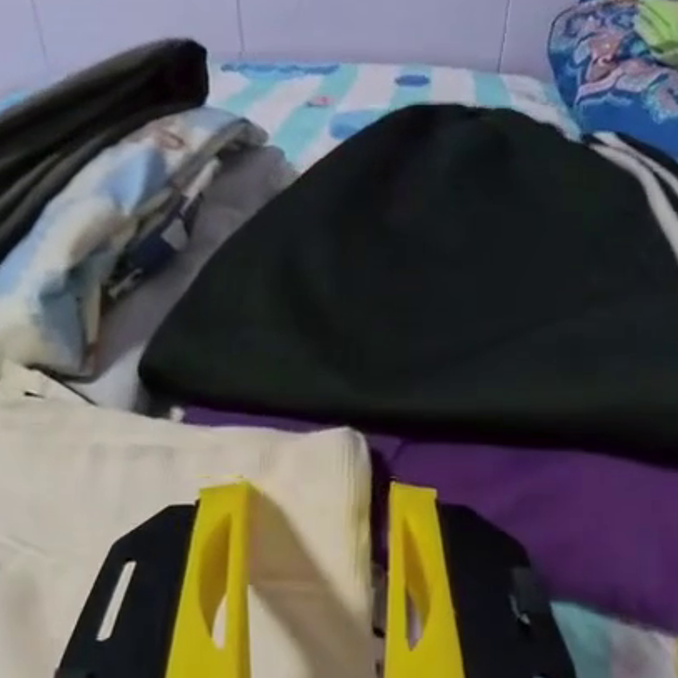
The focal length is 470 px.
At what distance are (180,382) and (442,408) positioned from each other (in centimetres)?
12.5

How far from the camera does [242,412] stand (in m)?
0.211

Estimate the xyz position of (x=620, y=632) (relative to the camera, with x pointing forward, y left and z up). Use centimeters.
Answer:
(17.6, -14.3, -13.0)

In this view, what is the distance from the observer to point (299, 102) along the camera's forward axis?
764mm

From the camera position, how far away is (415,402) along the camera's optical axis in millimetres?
180

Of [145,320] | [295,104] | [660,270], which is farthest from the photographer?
[295,104]

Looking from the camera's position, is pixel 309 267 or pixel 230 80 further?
pixel 230 80

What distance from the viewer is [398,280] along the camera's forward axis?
8.80 inches

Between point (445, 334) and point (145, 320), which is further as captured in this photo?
point (145, 320)

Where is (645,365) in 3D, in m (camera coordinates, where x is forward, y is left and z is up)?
(0.161, -0.115, -0.003)

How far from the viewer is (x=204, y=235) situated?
33.2 cm

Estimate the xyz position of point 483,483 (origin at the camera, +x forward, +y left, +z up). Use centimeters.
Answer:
(17.6, -5.8, -5.5)

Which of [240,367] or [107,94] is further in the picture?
[107,94]

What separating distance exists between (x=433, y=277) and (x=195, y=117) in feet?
0.908

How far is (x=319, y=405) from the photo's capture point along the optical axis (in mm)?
193

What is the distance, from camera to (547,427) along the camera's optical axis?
167 mm

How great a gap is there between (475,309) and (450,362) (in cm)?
3.1

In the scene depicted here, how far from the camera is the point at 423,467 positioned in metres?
0.185

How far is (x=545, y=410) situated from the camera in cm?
16.5

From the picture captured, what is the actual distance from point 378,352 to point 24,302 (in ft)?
0.609

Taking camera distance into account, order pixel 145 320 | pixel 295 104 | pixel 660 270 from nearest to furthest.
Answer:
1. pixel 660 270
2. pixel 145 320
3. pixel 295 104

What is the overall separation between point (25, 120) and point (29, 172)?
0.135 feet

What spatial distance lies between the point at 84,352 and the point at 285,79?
83.5cm
